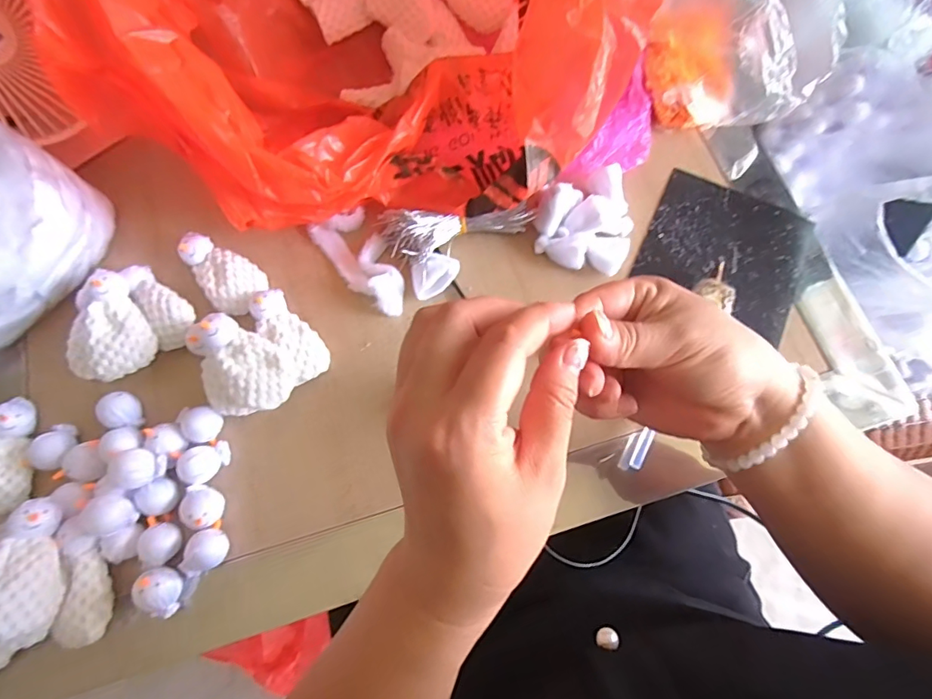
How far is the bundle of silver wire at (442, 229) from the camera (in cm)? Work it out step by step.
Endpoints: (379, 227), (534, 217)
True span ≈ 12.4 cm
Span in the image = √((534 − 379)² + (227 − 217)²) = 155 px
Focal length ≈ 470 px
Depth = focal length × true span / span in the image = 470 × 12.4 / 155 = 37.6 cm
